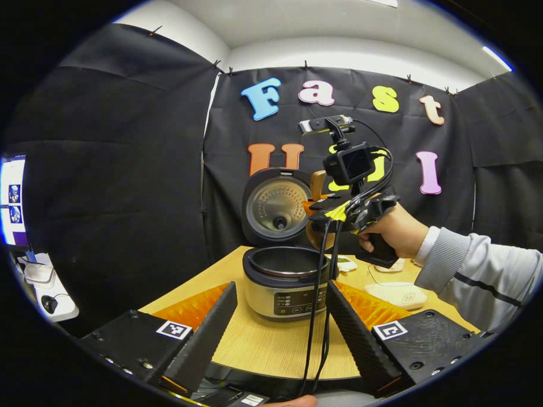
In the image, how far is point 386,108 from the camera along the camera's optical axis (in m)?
0.85

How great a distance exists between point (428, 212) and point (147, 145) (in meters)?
1.49

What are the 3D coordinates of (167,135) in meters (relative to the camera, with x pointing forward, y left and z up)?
(0.810, 0.544, 0.392)

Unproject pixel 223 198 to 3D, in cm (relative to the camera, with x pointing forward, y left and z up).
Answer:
(106.1, 27.6, 3.4)

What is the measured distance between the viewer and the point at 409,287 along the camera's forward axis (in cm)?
39.0

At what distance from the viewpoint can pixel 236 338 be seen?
0.956 ft

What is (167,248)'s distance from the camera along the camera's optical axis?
2.838ft

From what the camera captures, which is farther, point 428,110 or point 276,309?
point 428,110

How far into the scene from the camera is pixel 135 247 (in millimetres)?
702

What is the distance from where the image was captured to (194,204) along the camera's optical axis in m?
1.02

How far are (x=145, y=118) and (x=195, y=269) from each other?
0.99 metres

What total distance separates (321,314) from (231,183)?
87.2cm

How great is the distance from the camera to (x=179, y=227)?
37.07 inches

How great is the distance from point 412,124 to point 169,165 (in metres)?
1.38

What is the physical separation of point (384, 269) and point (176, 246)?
3.279 feet

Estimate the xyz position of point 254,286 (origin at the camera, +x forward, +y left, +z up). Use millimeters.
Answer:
(352, 38, -191)

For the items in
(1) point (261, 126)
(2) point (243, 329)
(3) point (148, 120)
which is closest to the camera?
(2) point (243, 329)

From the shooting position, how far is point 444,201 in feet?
2.38

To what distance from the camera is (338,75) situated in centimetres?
89.5

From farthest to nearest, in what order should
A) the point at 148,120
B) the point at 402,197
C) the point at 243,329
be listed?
the point at 402,197, the point at 148,120, the point at 243,329

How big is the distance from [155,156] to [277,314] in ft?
2.94

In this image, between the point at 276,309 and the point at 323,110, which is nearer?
the point at 276,309

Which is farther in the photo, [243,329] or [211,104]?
[211,104]
